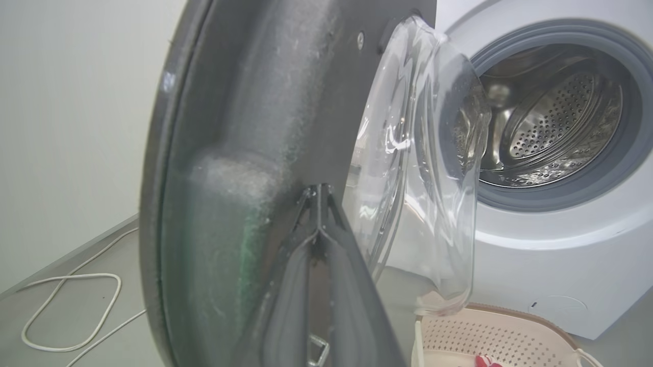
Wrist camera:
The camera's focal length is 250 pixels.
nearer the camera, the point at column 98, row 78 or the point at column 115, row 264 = point at column 98, row 78
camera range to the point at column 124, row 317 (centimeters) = 62.3
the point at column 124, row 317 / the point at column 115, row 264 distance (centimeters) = 23.0
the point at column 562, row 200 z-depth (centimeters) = 46.4
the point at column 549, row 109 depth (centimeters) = 68.8
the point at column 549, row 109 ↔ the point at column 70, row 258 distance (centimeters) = 154.8
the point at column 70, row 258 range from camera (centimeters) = 77.5
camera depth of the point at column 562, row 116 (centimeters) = 67.5
